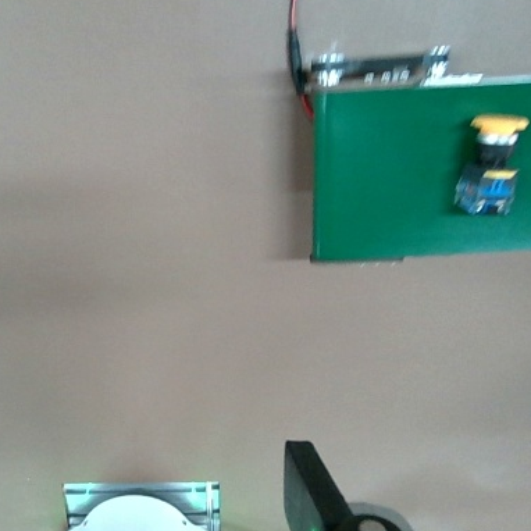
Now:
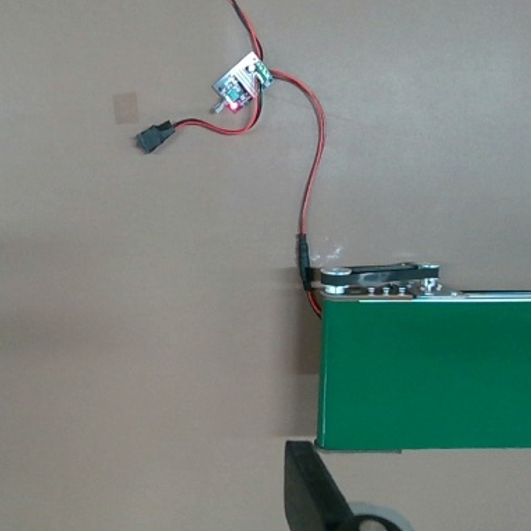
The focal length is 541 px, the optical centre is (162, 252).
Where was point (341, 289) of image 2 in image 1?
[334, 79]
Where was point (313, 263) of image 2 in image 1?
[306, 64]
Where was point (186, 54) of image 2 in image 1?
out of view
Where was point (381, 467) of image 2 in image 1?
[384, 289]
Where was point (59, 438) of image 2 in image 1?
[48, 273]
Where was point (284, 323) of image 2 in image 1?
[276, 135]
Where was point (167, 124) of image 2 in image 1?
out of view
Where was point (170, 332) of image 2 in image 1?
[153, 153]
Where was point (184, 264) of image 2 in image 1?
[163, 75]
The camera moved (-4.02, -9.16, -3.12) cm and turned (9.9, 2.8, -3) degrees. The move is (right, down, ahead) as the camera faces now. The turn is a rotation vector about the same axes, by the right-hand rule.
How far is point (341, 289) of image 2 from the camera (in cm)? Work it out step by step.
Match in image 1: (334, 79)
Lens distortion: small
Without the rotation = (334, 79) rotated by (-9.9, -2.8, 3) degrees = (305, 187)
Shift in y = 187 − 289 = -102 px
Pixels from centre = 187 − 252 = -65 px
Depth = (focal length × move down − pixels from centre × move ahead) / shift = (541 × (-9.16) − (-65) × (-3.12)) / (-102) = (-4955.56 − 202.8) / (-102) = -5158.36 / (-102) = 50.6 cm
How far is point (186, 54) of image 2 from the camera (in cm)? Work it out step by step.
Match in image 1: out of view, so can't triangulate
Depth ≈ 52.6 cm
